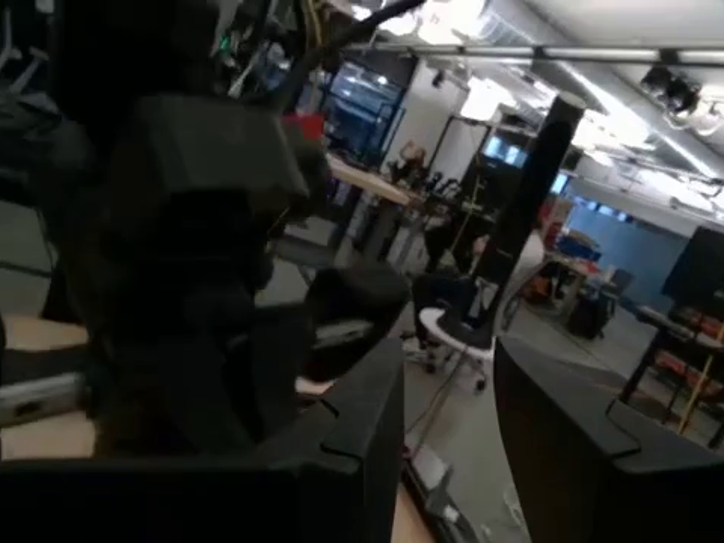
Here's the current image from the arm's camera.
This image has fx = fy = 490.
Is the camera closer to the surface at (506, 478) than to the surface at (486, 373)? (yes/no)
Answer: yes
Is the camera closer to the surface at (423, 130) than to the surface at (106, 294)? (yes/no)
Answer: no
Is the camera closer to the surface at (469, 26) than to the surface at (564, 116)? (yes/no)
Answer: no
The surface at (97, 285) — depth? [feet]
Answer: 0.6 feet.
